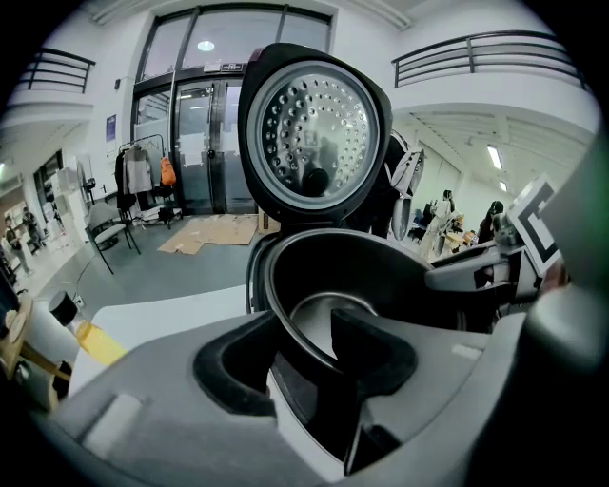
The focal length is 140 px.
Which of point x=279, y=214 and point x=194, y=177 is at the front, depth-wise? Use a full sentence.
Answer: Of the two, point x=279, y=214 and point x=194, y=177, the one nearest the camera is point x=279, y=214.
What depth does the camera see point x=193, y=222 at? Give it in centimetres. A rough figure will do. Use a full sentence.
Answer: The depth at point x=193, y=222 is 213cm.
Estimate how far point x=193, y=222 lies from point x=348, y=120 in the physical scene. Give it in centimetres. A rough figure will do. Use a full sentence.
Answer: The real-world distance between point x=348, y=120 and point x=193, y=222 is approximately 277cm.
